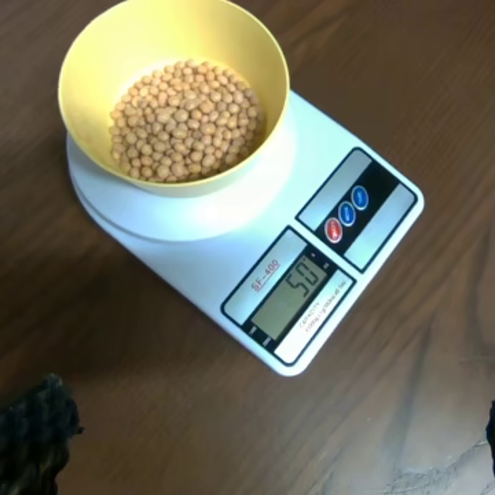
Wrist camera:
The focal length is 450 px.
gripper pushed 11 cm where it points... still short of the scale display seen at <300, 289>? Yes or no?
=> Yes.
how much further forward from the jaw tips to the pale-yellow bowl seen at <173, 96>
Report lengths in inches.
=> 8.3
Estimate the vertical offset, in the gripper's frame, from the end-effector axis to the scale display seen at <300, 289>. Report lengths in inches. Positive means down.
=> 2.8
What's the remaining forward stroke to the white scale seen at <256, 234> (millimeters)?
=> 180
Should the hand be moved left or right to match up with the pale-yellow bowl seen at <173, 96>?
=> left
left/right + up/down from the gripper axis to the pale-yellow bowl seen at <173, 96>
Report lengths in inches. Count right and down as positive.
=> (-2.7, -1.4)
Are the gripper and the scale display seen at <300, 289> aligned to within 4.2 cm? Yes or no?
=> No.
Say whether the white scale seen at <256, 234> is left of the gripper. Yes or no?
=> Yes.
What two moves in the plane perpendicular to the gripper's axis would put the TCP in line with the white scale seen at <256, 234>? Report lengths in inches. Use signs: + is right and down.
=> (-0.7, 1.6)
